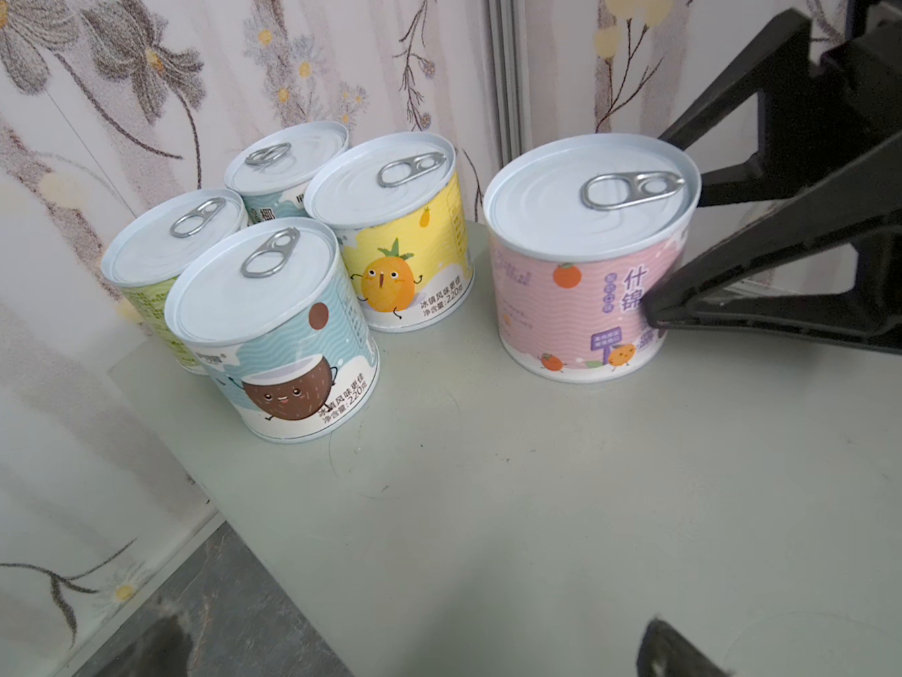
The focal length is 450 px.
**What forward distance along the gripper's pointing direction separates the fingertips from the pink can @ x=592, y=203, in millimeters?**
About 108 millimeters

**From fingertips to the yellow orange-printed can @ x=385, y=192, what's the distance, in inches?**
About 6.8 inches

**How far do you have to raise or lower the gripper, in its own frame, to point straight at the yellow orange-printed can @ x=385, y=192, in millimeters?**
Up by 66 millimeters

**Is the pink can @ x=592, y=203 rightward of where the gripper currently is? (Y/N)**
Y

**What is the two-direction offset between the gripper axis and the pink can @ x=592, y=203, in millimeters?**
Right by 67 millimeters; up by 67 millimeters

